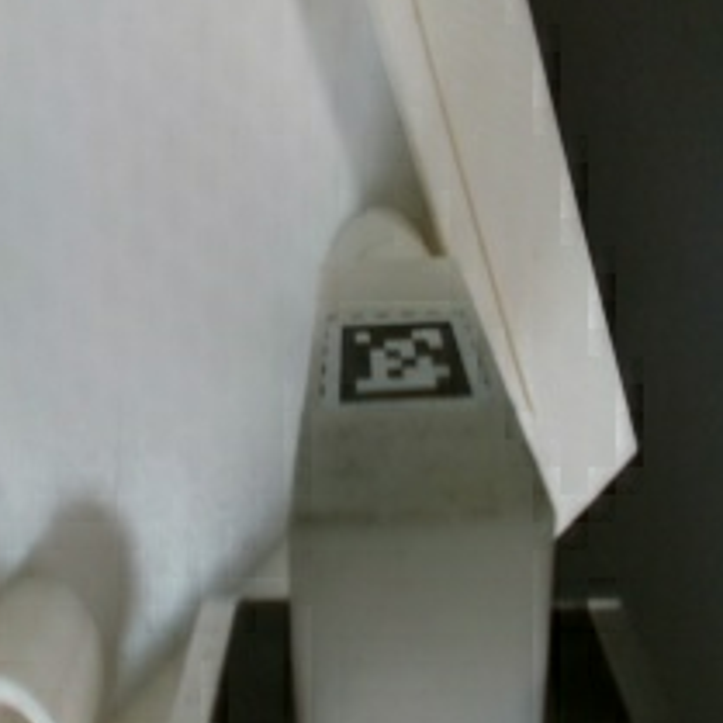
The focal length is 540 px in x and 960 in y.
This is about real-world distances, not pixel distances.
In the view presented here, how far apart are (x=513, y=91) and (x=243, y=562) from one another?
0.105 m

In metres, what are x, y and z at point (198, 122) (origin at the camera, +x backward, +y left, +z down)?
(-0.141, 0.042, -0.034)

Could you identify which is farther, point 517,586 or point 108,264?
point 108,264

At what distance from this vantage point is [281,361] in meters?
0.153

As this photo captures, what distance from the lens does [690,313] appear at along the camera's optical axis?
0.528 feet

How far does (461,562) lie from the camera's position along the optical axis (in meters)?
0.061

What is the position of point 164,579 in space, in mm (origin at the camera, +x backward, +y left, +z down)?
(-163, 58, 36)

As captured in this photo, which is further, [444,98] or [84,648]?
[84,648]

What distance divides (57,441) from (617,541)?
16.7cm

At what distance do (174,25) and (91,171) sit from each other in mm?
30

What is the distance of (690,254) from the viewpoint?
6.20 inches

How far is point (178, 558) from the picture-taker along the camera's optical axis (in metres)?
0.162

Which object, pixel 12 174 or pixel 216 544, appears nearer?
pixel 12 174

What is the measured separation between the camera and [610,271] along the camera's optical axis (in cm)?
15.7

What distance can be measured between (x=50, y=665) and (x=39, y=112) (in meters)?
0.080

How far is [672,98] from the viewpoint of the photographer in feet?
0.489

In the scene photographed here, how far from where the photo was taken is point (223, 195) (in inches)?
5.68

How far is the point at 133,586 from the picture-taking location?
0.532 ft

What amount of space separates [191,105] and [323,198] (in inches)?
1.40

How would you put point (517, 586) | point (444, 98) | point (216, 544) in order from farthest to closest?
point (216, 544), point (444, 98), point (517, 586)

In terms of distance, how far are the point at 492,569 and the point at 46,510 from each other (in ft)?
0.463

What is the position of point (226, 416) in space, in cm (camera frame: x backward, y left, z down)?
(-15.5, 3.8, 0.9)

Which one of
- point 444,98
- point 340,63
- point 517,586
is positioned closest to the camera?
point 517,586
